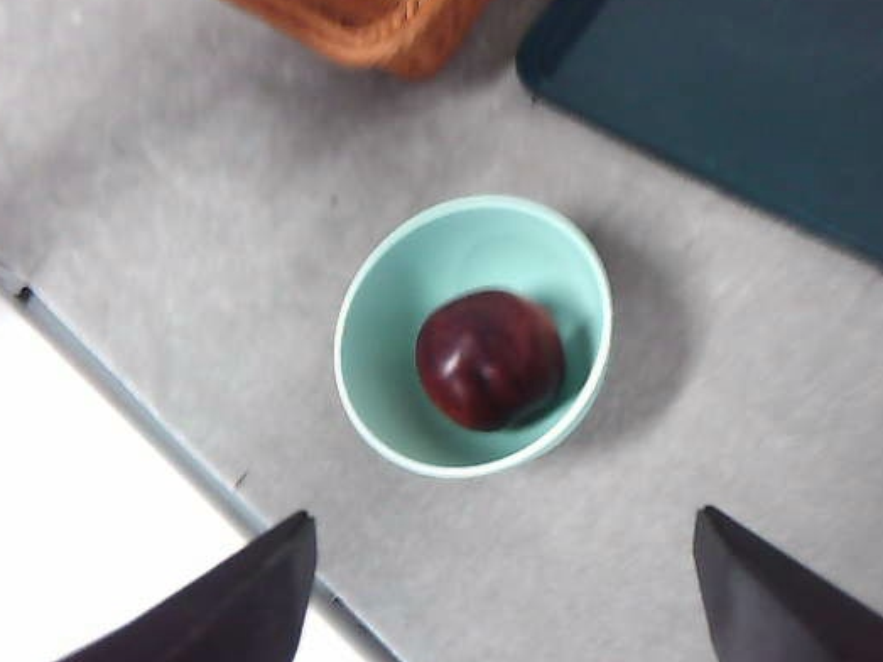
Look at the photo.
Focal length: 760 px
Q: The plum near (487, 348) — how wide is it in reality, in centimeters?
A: 5.9 cm.
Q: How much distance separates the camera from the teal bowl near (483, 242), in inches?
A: 13.1 in.
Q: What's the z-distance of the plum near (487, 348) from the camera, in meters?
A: 0.300 m.
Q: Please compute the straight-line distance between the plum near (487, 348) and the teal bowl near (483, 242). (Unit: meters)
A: 0.057 m.
